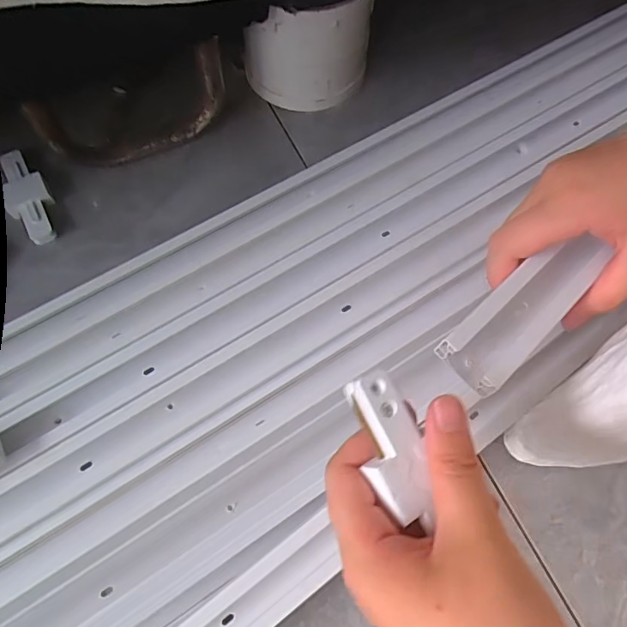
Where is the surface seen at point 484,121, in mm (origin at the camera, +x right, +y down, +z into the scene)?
(140, -158, 398)

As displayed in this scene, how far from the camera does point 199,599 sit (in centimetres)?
29.5

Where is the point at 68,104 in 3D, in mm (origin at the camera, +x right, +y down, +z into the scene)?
(-231, -197, 456)

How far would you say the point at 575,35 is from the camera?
1.478 feet

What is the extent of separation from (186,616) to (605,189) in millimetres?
331

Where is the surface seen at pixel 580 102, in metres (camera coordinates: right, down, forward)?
(0.221, -0.175, 0.401)

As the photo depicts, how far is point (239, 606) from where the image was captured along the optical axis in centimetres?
28.8

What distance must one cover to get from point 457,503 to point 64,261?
1.143ft

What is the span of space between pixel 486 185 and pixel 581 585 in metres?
0.283

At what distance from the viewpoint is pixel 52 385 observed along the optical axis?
0.310m

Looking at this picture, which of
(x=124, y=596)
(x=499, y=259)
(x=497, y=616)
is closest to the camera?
(x=497, y=616)

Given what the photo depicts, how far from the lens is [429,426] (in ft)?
0.642

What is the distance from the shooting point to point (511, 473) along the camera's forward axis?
337 millimetres

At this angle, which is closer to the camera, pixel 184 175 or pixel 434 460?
pixel 434 460

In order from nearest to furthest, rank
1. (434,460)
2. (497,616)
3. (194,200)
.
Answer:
(497,616), (434,460), (194,200)

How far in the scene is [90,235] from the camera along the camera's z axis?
0.398 metres

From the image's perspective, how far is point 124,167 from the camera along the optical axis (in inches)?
16.44

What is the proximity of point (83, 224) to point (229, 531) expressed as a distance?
270 mm

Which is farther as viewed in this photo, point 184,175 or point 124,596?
point 184,175

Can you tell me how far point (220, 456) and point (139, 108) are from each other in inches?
13.49

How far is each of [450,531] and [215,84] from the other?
0.361 m

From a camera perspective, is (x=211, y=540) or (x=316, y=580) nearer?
(x=316, y=580)

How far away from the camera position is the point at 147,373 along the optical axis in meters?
0.325
